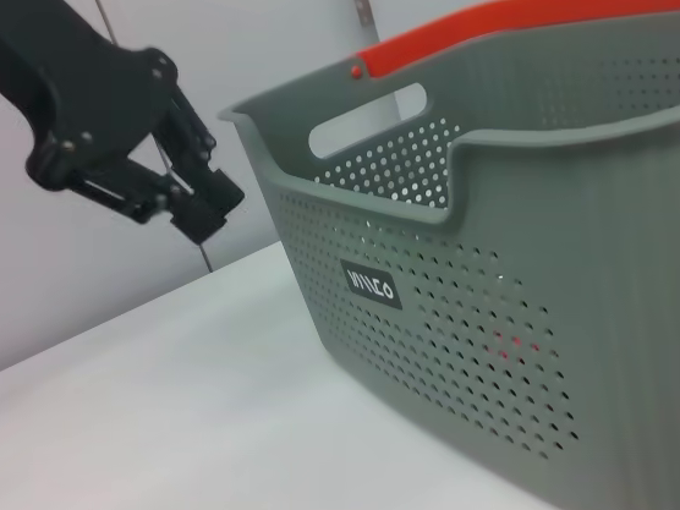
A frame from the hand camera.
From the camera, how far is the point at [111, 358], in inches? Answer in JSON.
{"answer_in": 27}
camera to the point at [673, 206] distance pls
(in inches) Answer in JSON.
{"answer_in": 9}
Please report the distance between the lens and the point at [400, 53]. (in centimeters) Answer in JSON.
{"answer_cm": 57}
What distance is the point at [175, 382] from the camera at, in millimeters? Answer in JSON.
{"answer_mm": 596}
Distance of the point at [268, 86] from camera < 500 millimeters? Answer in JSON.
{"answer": false}
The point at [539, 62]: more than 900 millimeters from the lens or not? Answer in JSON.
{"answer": false}
